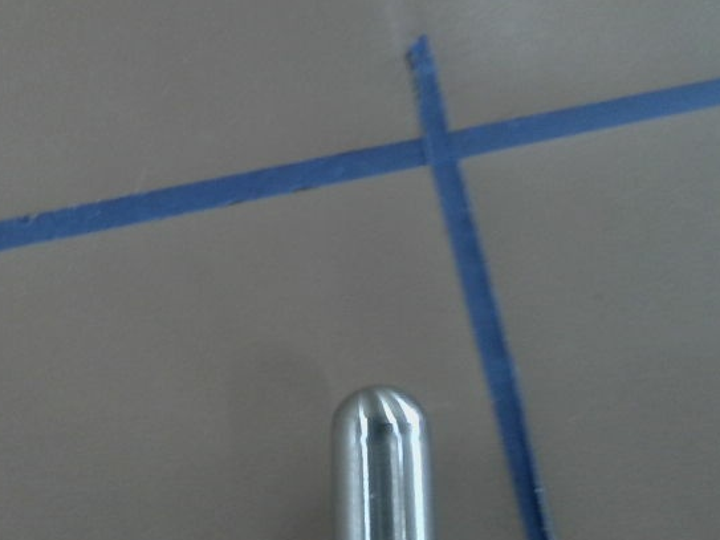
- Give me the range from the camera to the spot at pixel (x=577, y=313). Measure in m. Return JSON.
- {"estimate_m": 0.198}
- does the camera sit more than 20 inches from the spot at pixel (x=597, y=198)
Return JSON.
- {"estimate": false}
